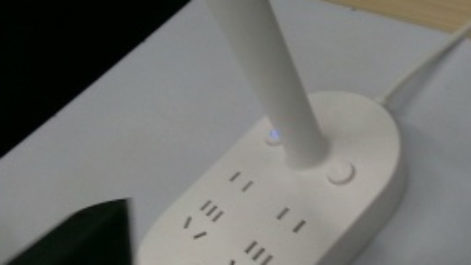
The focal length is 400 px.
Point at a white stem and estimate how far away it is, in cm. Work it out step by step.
Position in the image: (256, 52)
Edge pixels: (243, 69), (286, 47)
Apparent size = √((286 - 243)² + (69 - 47)²) = 48 px
Actual size ≈ 2.0 cm
Depth = focal length · actual size / apparent size = 400 · 2.0 / 48 = 16.7 cm
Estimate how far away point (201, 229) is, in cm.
22.6
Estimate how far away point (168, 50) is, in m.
0.42
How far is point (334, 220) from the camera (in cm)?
19.8
